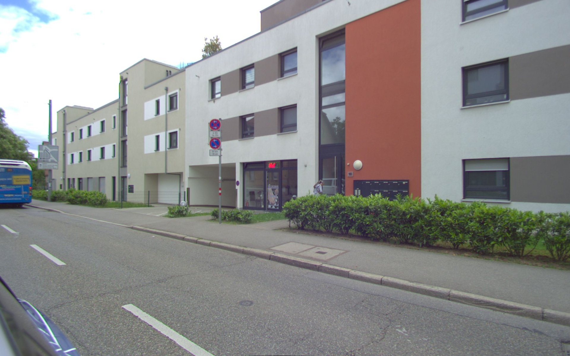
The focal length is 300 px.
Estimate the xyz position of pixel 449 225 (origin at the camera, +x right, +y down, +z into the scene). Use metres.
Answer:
(3.50, 0.97, 6.13)

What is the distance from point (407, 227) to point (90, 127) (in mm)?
38905

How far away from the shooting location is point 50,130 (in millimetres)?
26769

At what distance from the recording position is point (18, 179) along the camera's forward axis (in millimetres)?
19788

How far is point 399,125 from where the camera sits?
1127 cm

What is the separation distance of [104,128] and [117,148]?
171 inches

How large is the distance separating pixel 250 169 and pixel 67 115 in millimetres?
38699

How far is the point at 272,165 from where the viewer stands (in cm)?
1599

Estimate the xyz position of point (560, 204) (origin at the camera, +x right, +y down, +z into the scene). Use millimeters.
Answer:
(7846, 739, 8294)

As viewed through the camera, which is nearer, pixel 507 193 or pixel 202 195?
pixel 507 193

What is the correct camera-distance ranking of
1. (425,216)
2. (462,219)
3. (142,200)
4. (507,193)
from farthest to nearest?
(142,200) > (507,193) > (425,216) > (462,219)

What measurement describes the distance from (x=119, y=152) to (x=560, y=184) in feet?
104

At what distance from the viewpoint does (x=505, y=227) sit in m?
5.67

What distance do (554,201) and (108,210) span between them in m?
20.2

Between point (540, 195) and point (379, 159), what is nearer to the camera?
point (540, 195)

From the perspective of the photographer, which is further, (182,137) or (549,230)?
(182,137)

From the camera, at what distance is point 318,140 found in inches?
550

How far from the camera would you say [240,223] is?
10725mm

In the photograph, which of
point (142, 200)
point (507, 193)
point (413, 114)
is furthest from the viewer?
point (142, 200)

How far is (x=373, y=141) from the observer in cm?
1194

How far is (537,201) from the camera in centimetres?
861

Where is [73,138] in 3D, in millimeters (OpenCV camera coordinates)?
(-27457, -4970, 39319)

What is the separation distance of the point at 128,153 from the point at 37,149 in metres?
7.29
